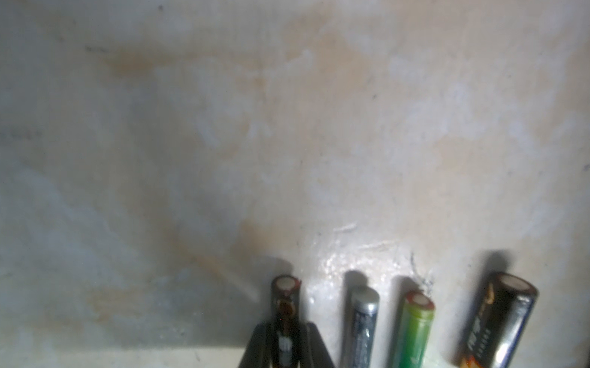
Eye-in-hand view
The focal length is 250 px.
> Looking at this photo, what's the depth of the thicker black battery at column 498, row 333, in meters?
Somewhere near 0.094 m.
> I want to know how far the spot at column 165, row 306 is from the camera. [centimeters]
I'd estimate 8.6 cm.
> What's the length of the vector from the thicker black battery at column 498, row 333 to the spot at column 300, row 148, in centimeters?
roughly 10.0 cm
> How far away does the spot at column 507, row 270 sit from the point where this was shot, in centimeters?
I'd say 10.2 cm.
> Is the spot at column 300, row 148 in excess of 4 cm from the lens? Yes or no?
Yes.
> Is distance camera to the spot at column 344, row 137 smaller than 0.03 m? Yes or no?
No.
